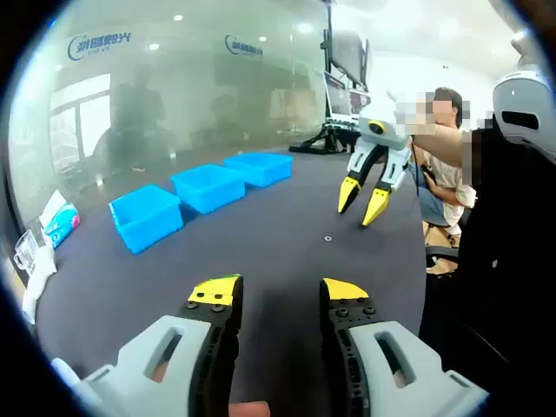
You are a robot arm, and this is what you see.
Work out how far the surface at column 266, row 76 is from the surface at column 305, row 145.
16.0 inches.
closer one? the surface at column 331, row 176 / the surface at column 338, row 135
The surface at column 331, row 176.
how far away is the surface at column 215, row 111 from the camera in this shot
24.2 inches.
